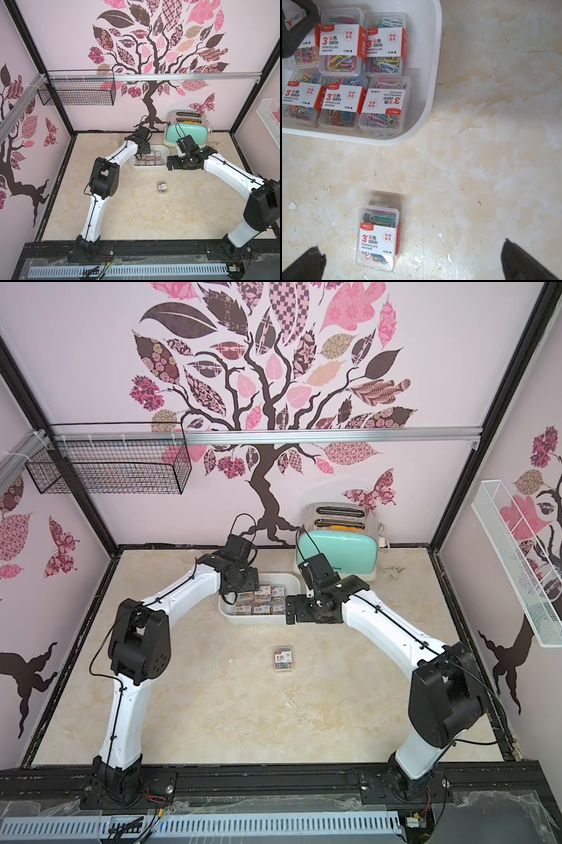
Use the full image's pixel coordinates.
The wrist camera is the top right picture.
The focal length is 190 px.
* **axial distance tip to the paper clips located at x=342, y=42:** 19 centimetres
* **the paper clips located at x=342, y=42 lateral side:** left
